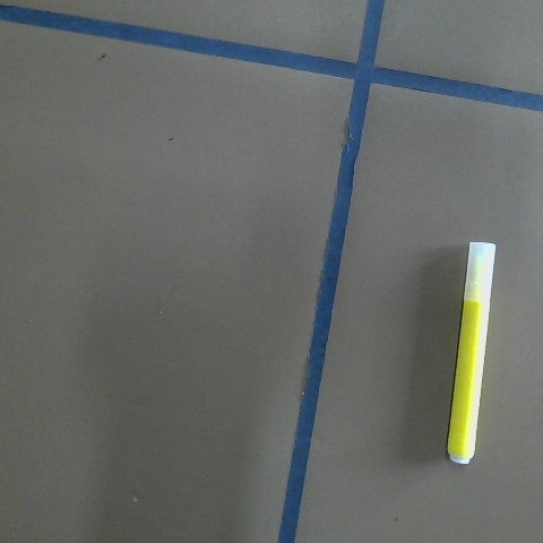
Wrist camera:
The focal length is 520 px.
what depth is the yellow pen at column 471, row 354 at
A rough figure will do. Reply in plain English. The camera sees the yellow pen at column 471, row 354 at a depth of 0.32 metres.
